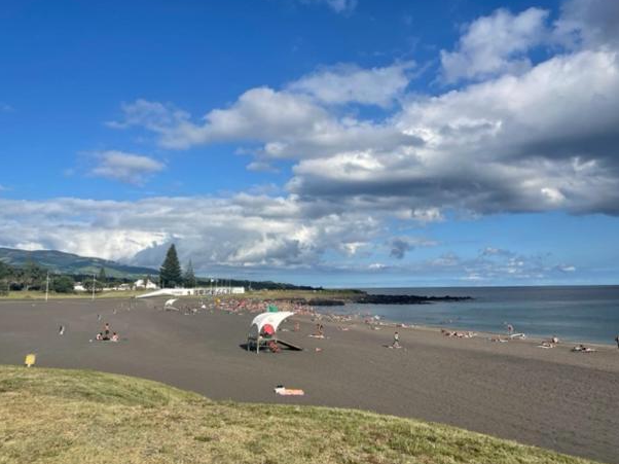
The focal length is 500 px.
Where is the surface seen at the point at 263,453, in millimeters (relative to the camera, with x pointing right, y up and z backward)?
(-644, -3119, -7035)

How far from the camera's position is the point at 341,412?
1061 cm

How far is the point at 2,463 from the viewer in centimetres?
628

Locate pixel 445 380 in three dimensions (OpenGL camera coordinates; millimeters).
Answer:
(5216, -5680, -19104)

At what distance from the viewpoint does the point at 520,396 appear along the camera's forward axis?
1651 centimetres

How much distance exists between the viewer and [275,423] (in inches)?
347

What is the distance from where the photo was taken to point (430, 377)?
19.7 meters

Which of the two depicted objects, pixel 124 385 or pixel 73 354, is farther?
pixel 73 354

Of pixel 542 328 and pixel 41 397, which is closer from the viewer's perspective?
pixel 41 397

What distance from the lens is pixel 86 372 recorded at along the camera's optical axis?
587 inches

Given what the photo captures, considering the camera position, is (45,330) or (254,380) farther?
(45,330)

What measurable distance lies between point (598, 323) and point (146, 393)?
5446cm

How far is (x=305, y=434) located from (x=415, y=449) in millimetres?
1754

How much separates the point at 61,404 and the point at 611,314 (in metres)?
73.6

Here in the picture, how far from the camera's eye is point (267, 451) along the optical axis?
713 centimetres

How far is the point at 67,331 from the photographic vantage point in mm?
35806

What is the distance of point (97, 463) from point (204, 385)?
35.2 feet

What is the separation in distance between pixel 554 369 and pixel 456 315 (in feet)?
167

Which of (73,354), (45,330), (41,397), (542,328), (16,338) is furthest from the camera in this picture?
(542,328)

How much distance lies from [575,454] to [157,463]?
27.9 feet

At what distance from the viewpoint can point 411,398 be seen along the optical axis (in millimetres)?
15453

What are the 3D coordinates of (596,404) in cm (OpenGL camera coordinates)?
(889, -536, -1543)

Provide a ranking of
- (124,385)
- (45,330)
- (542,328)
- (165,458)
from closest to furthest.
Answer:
(165,458) < (124,385) < (45,330) < (542,328)
